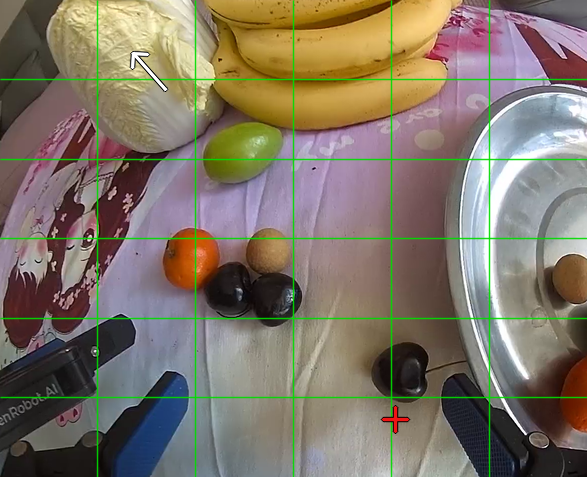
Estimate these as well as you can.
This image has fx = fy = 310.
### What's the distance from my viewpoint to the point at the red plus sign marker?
122mm

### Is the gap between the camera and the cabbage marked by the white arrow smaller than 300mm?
Yes

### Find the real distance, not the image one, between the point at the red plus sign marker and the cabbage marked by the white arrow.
247mm

